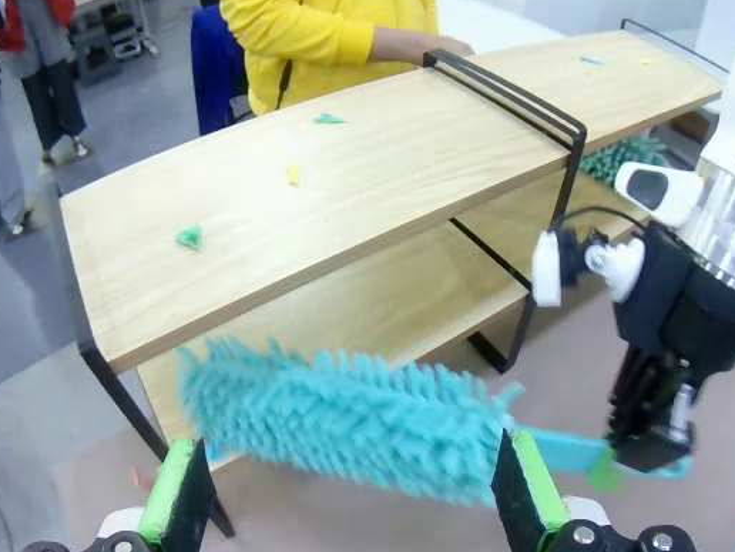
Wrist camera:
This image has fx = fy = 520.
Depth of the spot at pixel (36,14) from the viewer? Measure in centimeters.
That's 193.6 cm.
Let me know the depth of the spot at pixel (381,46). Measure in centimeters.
73.2 cm from the camera.
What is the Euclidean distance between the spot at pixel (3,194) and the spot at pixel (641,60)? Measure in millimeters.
I get 2583 mm.
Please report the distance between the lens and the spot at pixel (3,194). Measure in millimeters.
It's about 2052 mm away.
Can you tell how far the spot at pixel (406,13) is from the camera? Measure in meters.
0.804 m.
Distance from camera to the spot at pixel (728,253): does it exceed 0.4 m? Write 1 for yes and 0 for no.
0
